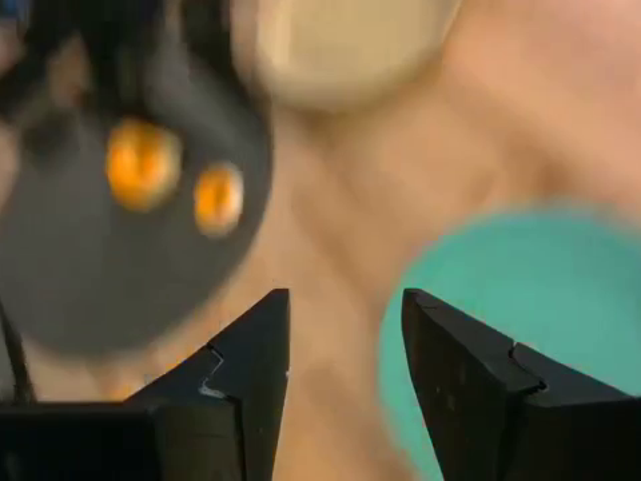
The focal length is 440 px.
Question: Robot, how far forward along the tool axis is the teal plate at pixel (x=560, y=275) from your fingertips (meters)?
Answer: Looks like 0.161 m.

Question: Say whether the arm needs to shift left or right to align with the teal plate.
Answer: It's right for the teal plate.

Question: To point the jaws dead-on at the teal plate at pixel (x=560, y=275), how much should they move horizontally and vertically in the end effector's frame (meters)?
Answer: You'd move 0.151 m to the right and 0.068 m down.

